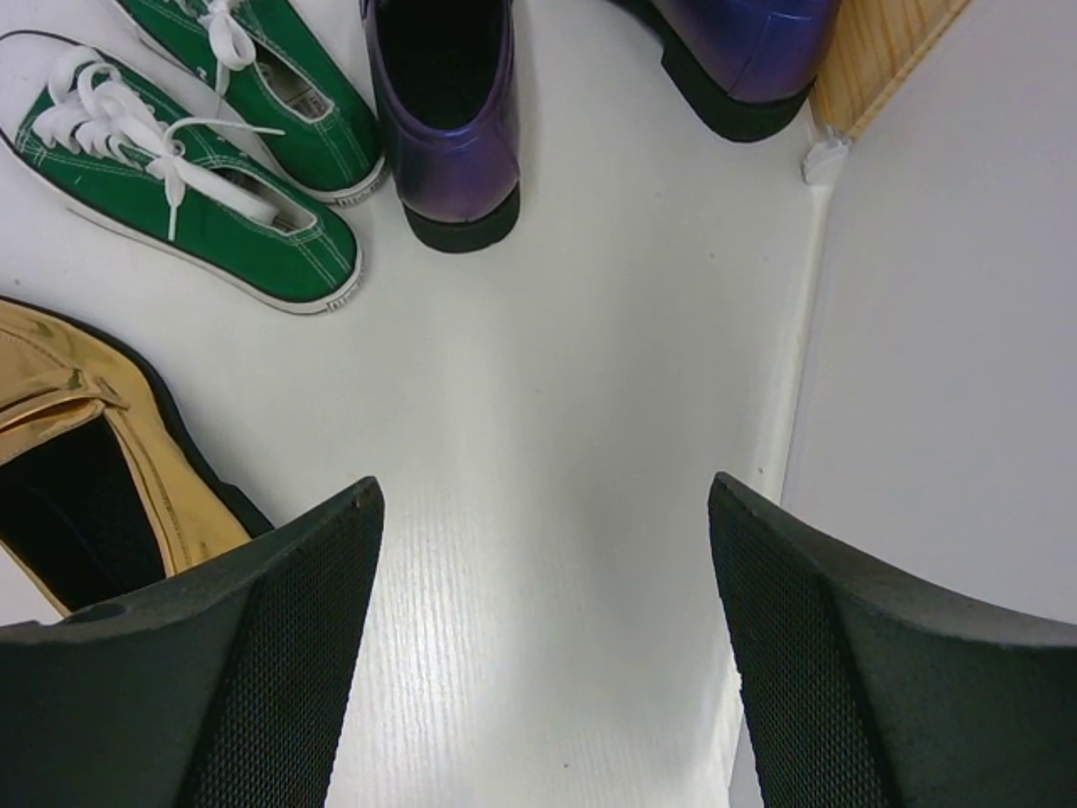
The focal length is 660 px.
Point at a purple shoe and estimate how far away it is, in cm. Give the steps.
Location: (443, 66)
Edge pixels: (383, 128), (519, 118)
Apparent span = sqrt((519 - 383)^2 + (128 - 118)^2) = 136 px
Real span ≈ 7.1 cm
Distance from the camera = focal length * real span / apparent span = 660 * 7.1 / 136 = 34.5 cm
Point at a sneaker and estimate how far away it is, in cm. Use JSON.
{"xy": [143, 169], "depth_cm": 35.4}
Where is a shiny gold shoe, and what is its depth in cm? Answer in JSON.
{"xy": [113, 505], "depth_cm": 34.9}
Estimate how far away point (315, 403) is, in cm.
39.4
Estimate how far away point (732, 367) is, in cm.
40.8
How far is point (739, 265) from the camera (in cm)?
42.0
